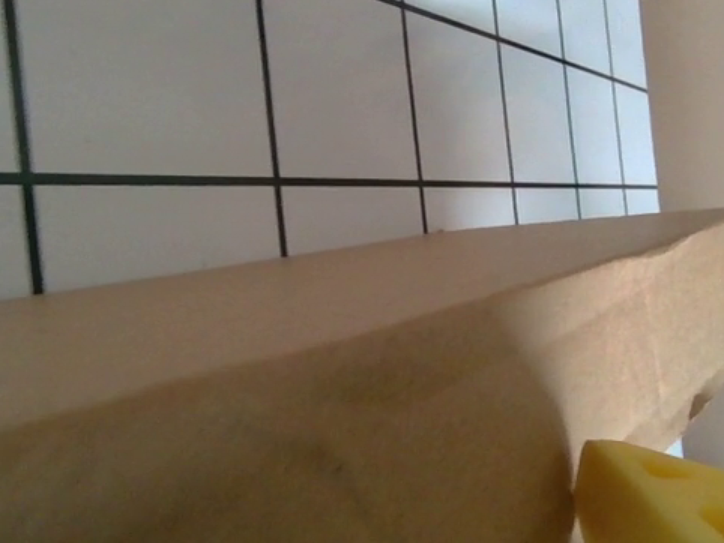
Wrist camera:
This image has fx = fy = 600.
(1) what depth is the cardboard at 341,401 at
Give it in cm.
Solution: around 6.8 centimeters
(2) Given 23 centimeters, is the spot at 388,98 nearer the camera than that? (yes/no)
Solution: no
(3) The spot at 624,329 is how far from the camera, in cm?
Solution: around 11.6 centimeters
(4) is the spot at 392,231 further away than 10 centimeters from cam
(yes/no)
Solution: yes
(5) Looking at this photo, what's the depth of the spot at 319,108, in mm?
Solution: around 277 millimeters
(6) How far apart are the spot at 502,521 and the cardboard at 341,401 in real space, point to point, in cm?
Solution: around 3.6 centimeters
